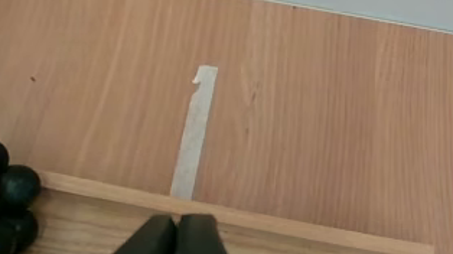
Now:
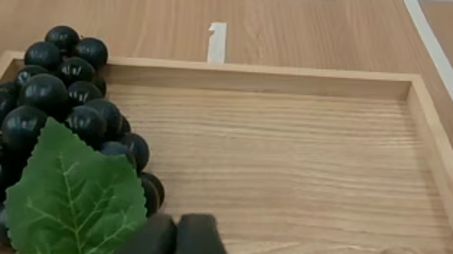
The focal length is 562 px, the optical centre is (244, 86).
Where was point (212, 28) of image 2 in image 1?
[198, 77]
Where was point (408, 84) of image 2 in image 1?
out of view
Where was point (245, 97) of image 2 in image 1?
hidden
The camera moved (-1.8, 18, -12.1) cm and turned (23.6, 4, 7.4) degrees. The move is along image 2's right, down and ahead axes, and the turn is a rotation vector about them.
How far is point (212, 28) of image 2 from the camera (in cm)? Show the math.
Match in image 1: (198, 77)
Lens distortion: small
Corrected for the turn = (198, 77) rotated by (-23.6, -4, -7.4) degrees = (167, 331)
Disparity in y = 331 - 28 = 303 px
Pixels from centre = 331 - 86 = 245 px
Depth = (focal length · move down - pixels from centre · move ahead) / disparity = (562 · 18 - 245 · (-12.1)) / 303 = (10116 - (-2964.5)) / 303 = 13080.5 / 303 = 43.2 cm
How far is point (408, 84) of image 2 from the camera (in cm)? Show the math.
Match in image 1: out of view, so can't triangulate
Estimated depth ≈ 34.6 cm
